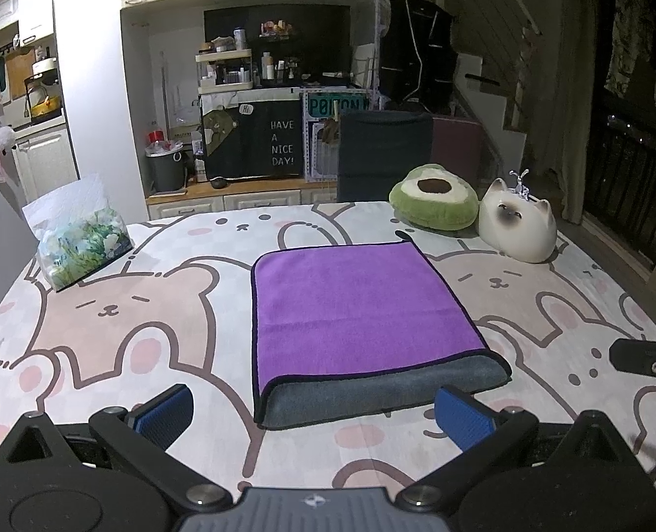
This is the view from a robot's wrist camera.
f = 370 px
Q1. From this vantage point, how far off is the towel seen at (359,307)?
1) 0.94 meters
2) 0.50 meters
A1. 2

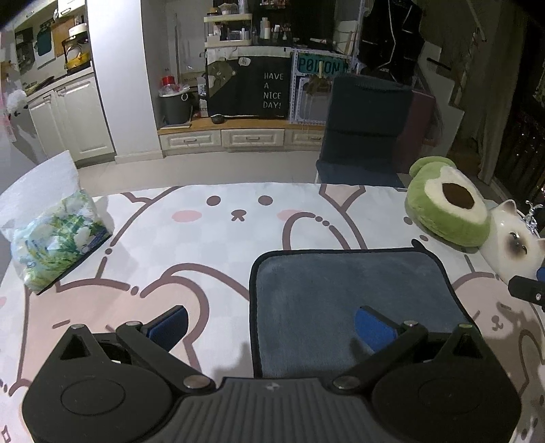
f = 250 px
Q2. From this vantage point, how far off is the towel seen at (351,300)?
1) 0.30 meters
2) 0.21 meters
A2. 1

